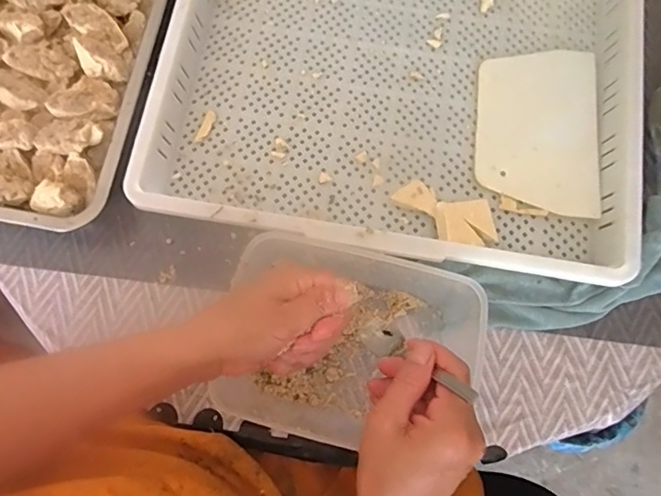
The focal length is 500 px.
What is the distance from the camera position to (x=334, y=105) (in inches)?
20.63

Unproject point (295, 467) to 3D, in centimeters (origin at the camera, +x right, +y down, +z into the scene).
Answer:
(-3.3, 20.8, 47.0)

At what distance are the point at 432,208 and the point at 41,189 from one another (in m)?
0.366

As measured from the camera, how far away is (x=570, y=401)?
17.88 inches

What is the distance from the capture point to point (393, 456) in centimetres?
30.7

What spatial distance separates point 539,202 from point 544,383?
0.174m

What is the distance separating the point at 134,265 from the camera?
19.04 inches

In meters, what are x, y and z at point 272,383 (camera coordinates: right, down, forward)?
(-0.053, 0.122, 0.448)

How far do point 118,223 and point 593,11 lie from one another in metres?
0.567

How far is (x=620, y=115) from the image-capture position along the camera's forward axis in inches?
19.44

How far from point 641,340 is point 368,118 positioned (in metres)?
0.342

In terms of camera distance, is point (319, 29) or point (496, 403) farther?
point (319, 29)

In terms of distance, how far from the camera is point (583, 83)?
0.526m

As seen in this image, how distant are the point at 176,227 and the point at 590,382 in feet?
1.382

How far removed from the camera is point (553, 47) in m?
0.545

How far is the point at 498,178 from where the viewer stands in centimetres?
49.9

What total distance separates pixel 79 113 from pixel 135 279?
0.163 metres

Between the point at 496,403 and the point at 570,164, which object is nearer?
the point at 496,403

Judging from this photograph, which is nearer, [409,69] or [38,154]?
[38,154]

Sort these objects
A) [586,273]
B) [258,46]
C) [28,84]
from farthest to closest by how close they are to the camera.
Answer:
[258,46] → [28,84] → [586,273]

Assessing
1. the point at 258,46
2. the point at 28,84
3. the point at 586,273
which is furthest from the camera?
the point at 258,46

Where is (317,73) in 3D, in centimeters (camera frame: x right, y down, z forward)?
(-1.4, -18.8, 53.3)

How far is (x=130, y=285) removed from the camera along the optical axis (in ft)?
1.569
